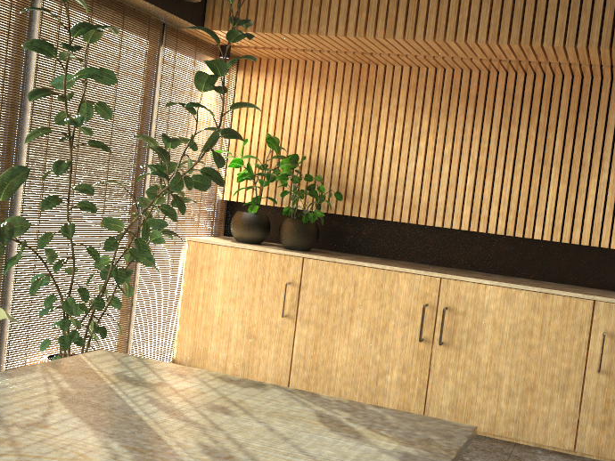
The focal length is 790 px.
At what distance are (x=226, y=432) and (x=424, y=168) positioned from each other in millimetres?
4987

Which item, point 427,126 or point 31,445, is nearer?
point 31,445

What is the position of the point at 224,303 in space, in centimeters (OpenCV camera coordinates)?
(-76, 67, 723)

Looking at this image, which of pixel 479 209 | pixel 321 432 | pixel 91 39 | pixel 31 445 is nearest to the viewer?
pixel 31 445

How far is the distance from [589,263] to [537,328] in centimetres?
102

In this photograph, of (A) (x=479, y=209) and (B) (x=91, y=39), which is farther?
(A) (x=479, y=209)

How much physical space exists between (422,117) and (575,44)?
1823 mm

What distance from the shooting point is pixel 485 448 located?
6.02 metres

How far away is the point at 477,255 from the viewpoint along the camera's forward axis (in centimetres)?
717

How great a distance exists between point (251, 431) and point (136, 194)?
161 inches

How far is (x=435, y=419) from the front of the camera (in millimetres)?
3206

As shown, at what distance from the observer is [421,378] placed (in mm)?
6547

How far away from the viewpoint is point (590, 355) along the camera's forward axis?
19.8 ft

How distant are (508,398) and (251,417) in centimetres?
385

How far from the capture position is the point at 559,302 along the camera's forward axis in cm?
613

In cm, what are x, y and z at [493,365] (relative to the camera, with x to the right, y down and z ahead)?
(150, 109, 632)

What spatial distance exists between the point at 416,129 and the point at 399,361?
212cm

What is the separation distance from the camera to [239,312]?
7177 mm

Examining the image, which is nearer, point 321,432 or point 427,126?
point 321,432

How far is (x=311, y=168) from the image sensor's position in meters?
7.57

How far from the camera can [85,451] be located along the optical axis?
7.92 feet

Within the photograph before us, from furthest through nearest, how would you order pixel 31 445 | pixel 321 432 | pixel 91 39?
pixel 91 39, pixel 321 432, pixel 31 445

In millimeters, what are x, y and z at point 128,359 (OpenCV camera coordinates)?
(-825, 596, 3690)
